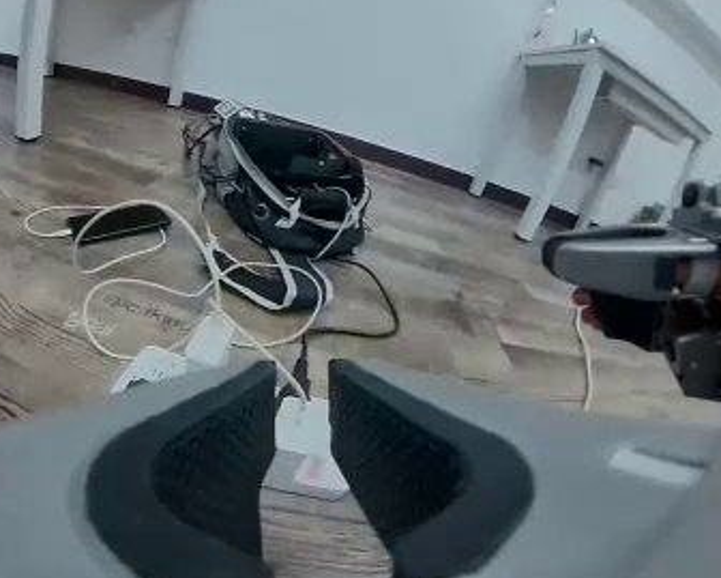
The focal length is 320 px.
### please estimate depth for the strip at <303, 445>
0.239 metres

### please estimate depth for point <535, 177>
1.662 metres

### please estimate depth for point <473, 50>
1.265 metres

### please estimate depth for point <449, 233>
1.005 metres

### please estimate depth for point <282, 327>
0.436 metres

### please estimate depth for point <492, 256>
0.959 metres

